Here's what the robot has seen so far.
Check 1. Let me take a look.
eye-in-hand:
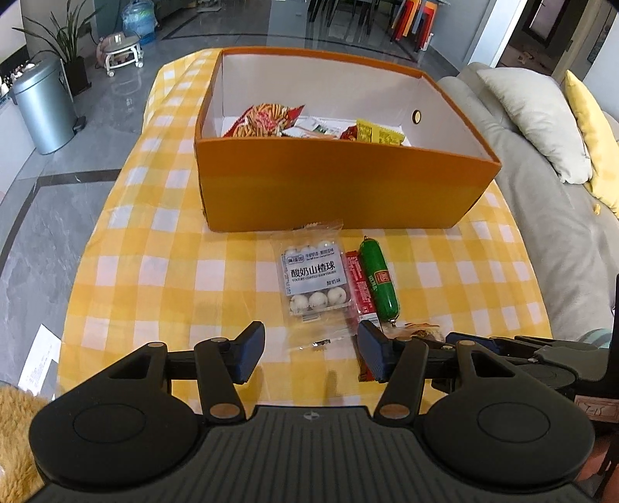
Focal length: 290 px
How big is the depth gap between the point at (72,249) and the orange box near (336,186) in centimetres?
~39.1 centimetres
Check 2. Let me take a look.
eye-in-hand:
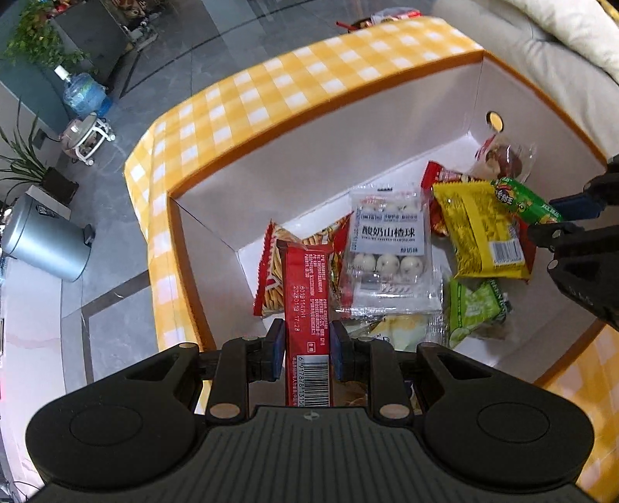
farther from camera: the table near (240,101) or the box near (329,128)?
the table
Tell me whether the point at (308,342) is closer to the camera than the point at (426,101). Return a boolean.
true
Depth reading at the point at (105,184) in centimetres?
~111.0 centimetres
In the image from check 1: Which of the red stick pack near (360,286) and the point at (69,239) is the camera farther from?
the point at (69,239)
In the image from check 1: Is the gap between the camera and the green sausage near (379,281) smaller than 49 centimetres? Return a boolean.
true
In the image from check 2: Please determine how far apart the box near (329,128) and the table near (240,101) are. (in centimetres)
~26.0 centimetres
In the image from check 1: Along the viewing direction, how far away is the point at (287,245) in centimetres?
~28.6 centimetres
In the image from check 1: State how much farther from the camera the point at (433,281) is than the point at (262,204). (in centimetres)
~4.1 centimetres
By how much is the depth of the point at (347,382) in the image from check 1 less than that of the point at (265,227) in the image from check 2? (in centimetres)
4.5 centimetres
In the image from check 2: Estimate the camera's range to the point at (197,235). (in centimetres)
~20.8 centimetres
